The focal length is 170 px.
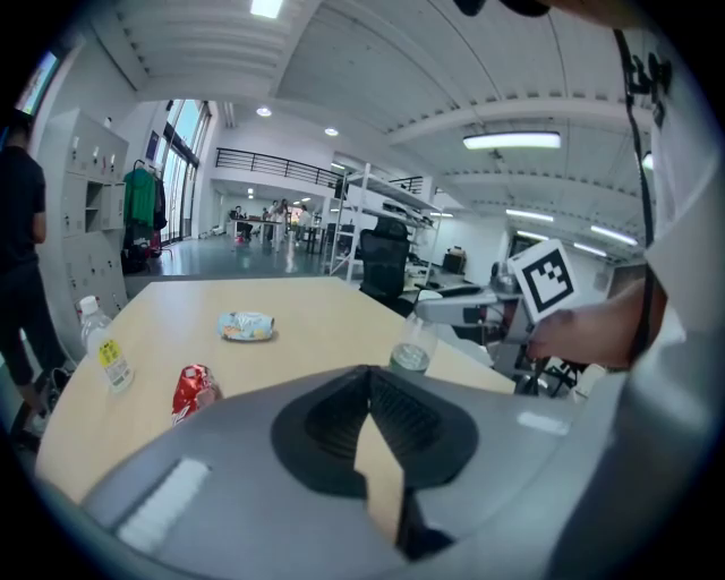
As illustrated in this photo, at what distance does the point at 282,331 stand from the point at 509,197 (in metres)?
5.086

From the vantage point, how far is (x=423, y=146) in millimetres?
2332

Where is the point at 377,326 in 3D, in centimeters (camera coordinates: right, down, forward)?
(5.1, 13.6, 54.8)

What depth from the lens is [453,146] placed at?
2.071m

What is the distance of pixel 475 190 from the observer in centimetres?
347.1

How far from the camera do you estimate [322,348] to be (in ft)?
1.305

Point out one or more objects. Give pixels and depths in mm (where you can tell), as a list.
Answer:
- pale crumpled packet [245,327]: 354 mm
- crushed red can [194,387]

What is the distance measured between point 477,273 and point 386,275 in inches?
177.65

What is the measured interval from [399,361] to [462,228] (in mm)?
5744

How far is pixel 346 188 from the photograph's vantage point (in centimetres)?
229.5

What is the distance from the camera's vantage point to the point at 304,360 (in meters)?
0.345

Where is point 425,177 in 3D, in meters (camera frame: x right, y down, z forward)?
(1.312, -2.261, 3.090)

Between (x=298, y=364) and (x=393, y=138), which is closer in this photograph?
(x=298, y=364)

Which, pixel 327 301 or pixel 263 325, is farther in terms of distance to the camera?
pixel 327 301

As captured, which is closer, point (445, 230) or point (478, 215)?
point (478, 215)

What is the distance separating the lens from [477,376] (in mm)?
363

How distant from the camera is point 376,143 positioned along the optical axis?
225.0 cm

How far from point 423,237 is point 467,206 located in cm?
227.4
